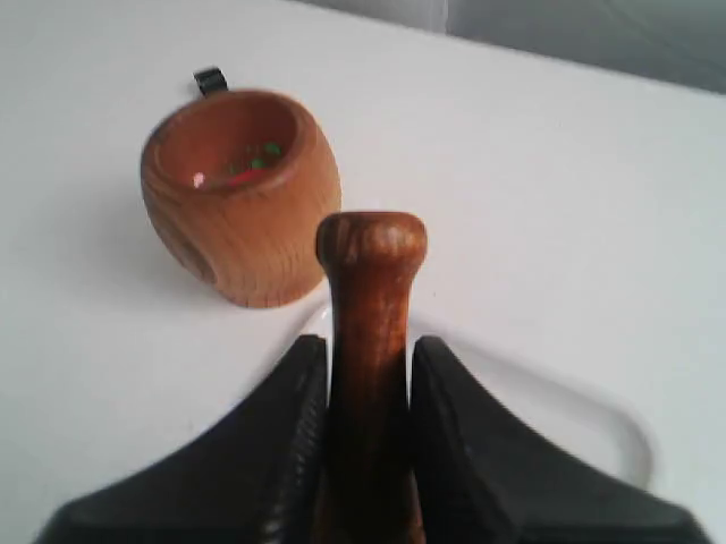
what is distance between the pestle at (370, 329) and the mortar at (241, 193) It's about 16.2 centimetres.
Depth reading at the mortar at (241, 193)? 25.6 centimetres.
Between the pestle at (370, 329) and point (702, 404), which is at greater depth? Point (702, 404) lies farther out.
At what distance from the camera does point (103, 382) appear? It's about 32.5 centimetres away.
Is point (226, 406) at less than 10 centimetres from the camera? no
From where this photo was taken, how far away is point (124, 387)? Estimated at 32.2 centimetres.
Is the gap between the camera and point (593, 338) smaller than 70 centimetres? yes
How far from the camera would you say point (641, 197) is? Depth: 40.0 centimetres.
